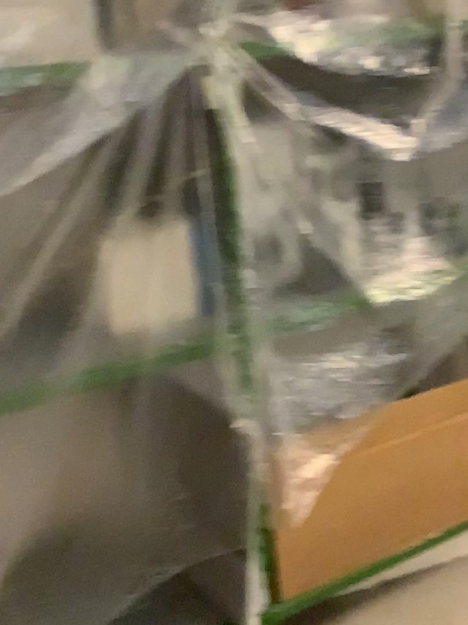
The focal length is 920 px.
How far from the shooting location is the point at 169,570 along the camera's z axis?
2.17 m

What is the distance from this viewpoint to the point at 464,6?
7.78 feet

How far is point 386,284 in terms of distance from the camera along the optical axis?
2.43 m

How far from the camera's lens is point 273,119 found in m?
2.03

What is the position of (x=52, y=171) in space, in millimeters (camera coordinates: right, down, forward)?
(-358, -278, 1800)

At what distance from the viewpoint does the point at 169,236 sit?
6.83ft

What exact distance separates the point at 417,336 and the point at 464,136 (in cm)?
51

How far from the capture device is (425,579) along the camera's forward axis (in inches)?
105

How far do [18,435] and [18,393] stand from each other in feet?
0.28

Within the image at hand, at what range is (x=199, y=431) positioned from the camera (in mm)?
2142

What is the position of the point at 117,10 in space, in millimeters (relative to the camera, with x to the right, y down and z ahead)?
(-245, -635, 1903)

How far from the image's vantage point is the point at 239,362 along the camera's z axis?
2.13 meters

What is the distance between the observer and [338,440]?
234cm

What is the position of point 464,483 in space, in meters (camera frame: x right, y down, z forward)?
(0.64, 0.48, 2.61)
